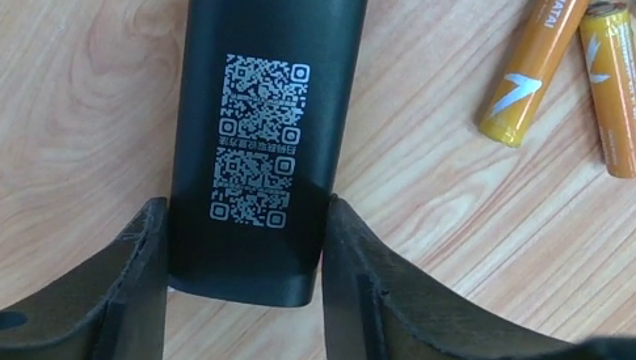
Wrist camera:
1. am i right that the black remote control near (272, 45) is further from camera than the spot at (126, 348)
Yes
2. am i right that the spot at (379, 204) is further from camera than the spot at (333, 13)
Yes
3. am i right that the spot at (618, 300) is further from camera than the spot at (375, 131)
Yes
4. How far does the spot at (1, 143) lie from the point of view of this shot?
From the viewpoint of this photo, the spot at (1, 143) is 0.138 m away.
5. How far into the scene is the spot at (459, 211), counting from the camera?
The spot at (459, 211) sits 0.158 m from the camera.
